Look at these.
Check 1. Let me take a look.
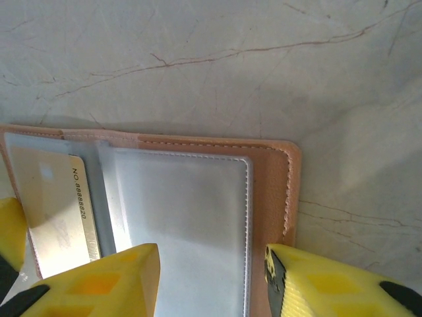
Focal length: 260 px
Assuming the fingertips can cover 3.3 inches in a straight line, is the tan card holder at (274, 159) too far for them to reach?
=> No
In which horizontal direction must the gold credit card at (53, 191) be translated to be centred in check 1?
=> Right
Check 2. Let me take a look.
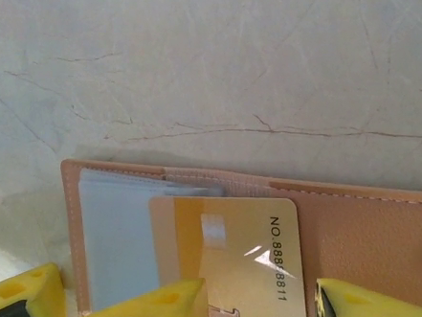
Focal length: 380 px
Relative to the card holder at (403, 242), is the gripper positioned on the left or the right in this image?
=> Left
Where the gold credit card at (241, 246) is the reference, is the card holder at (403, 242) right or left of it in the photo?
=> Right
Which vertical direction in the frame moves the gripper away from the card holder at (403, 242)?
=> Down
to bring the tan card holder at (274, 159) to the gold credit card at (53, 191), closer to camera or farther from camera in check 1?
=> Farther
